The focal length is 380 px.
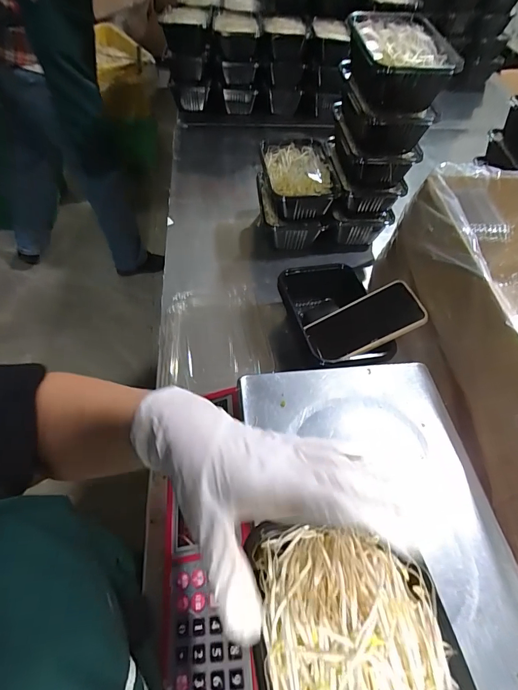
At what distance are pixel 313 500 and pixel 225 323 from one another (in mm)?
447

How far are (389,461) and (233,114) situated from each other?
1.014 m

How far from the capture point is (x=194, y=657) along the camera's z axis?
1.036 ft

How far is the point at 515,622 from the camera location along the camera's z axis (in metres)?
0.301

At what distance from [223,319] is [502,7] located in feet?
4.027

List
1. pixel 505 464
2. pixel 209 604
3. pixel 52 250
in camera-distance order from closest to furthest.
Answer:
1. pixel 209 604
2. pixel 505 464
3. pixel 52 250

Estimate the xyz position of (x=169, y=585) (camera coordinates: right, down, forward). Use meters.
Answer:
(-0.085, 0.227, 0.357)

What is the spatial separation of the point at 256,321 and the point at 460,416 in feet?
1.078

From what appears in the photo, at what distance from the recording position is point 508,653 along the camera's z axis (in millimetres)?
285

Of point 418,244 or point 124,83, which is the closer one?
point 418,244

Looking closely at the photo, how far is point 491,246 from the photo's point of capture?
479 mm

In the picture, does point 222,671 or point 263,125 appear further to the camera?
point 263,125

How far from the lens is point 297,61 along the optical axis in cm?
91.1

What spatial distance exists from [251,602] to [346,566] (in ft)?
0.299

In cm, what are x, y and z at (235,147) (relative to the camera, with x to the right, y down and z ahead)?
(-6.3, -54.2, 103.8)

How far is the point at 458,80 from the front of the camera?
3.848ft

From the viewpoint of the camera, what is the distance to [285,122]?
3.418 ft

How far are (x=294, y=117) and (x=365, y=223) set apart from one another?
0.548 meters

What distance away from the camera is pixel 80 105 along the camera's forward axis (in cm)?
119.8

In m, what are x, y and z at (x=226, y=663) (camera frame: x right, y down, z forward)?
(-0.026, 0.256, 0.304)

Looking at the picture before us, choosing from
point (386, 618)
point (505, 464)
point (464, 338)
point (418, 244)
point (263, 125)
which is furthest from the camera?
point (263, 125)

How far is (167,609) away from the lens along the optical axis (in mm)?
346

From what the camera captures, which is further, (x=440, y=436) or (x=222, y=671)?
(x=440, y=436)
